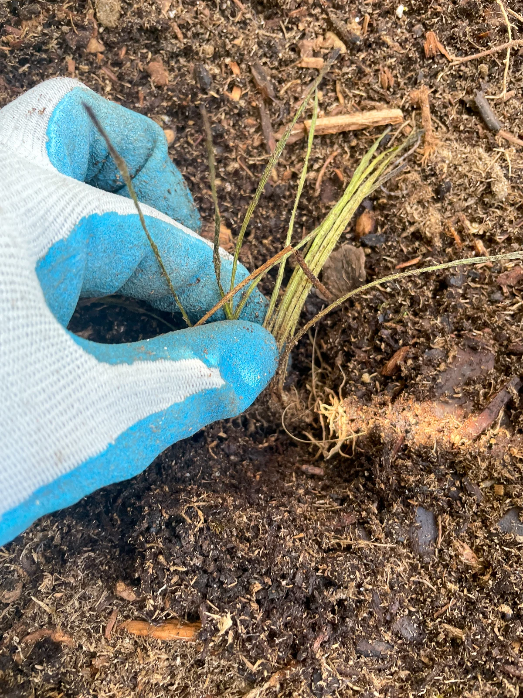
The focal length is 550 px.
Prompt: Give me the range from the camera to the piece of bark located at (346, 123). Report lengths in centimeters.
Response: Close to 21.2 cm.

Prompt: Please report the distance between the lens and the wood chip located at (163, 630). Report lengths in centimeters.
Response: Somewhere near 17.0 cm.

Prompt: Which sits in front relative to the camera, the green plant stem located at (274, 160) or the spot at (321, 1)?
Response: The green plant stem located at (274, 160), by the look of it.

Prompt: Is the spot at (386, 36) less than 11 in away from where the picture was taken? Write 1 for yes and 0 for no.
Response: 1

